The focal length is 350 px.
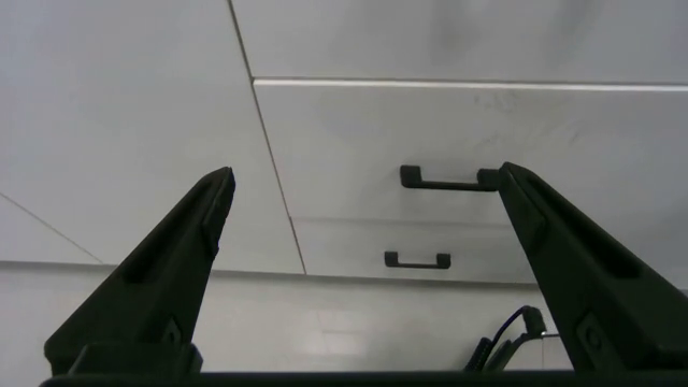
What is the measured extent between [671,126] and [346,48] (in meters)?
0.294

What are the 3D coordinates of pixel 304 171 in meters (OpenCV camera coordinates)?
(-0.042, -0.030, 0.395)

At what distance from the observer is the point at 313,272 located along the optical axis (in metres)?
0.624

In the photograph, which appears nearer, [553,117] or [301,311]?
[553,117]

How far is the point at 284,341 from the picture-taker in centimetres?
65.1

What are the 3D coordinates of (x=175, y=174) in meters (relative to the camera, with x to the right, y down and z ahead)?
(-0.199, -0.028, 0.419)

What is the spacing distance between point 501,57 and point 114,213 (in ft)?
1.719

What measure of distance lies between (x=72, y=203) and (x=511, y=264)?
656 millimetres

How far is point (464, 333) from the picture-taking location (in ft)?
2.134

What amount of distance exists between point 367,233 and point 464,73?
270 mm

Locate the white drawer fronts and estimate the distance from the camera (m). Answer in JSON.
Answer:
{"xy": [462, 140], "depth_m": 0.342}

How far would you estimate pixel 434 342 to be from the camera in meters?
0.645

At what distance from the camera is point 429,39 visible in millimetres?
263

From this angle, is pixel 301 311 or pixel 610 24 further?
pixel 301 311

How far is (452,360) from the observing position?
0.630 meters

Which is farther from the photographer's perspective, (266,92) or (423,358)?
(423,358)

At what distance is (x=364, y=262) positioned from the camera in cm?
57.7

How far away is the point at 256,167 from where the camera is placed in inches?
15.64
